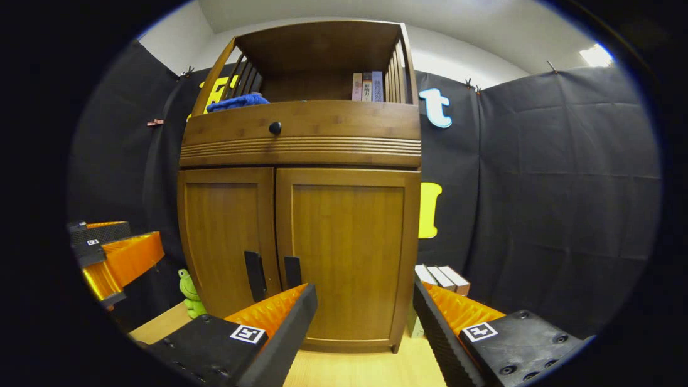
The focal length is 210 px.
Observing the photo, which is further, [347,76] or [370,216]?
[347,76]

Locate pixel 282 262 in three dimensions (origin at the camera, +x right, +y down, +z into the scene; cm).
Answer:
(-13.1, 16.1, 38.1)

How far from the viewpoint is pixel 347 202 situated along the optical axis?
0.376 metres

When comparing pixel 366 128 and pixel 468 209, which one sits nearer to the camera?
pixel 366 128

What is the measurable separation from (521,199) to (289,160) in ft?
3.519

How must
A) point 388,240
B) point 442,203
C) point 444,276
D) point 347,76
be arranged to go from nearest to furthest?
point 388,240 → point 444,276 → point 347,76 → point 442,203

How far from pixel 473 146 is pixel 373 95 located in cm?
80.1

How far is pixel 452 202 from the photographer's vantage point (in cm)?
99.9

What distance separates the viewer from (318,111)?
0.380 m

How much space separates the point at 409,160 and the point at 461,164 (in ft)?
2.751

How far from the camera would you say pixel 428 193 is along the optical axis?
98.2 centimetres

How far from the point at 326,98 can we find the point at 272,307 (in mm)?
857

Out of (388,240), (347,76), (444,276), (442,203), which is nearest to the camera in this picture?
(388,240)

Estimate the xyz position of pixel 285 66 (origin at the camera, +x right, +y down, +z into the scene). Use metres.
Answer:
(-0.271, -0.628, 0.689)

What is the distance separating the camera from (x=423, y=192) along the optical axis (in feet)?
3.213

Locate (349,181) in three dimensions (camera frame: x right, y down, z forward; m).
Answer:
(0.010, -0.025, 0.373)

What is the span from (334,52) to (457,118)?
2.780 ft

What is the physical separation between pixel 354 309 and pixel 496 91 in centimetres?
152.0

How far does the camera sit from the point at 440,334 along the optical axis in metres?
0.069

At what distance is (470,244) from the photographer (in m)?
1.019

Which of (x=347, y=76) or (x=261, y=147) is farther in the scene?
(x=347, y=76)

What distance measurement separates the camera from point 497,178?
893mm

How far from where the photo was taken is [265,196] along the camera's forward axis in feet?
1.244
